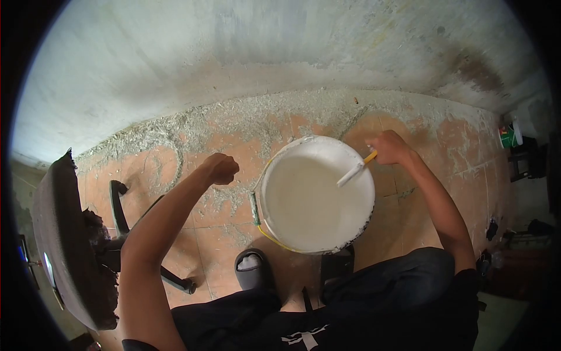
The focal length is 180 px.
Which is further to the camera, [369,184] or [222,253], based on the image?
[222,253]

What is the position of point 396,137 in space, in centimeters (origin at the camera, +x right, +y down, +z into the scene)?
(26.1, -8.4, 36.8)

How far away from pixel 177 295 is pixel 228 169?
1.943 ft

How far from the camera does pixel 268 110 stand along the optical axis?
653 mm

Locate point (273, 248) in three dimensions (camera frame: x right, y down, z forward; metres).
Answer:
(-0.046, 0.256, 0.570)

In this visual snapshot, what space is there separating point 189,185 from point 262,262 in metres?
0.356

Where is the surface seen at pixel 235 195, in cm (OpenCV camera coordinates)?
(-17.6, 7.7, 59.0)

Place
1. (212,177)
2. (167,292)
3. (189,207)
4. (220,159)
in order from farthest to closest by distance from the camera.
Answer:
(167,292) > (220,159) > (212,177) > (189,207)

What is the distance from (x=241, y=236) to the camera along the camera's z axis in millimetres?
568

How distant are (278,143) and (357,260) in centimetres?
52.4

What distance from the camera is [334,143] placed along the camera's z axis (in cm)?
44.2

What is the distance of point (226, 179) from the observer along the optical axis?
0.441 metres

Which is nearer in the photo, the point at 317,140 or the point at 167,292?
the point at 317,140

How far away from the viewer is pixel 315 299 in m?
0.543

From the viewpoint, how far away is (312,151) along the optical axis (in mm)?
488

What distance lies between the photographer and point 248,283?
49.1 centimetres

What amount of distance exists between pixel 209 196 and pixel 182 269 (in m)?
0.317

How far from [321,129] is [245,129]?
28.3cm

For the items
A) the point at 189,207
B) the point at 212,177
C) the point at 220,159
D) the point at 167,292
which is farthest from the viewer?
the point at 167,292

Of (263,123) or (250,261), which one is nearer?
(250,261)

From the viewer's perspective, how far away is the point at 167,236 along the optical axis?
22.4cm

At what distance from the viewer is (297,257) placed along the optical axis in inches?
22.29

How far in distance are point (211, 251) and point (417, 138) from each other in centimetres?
101.7
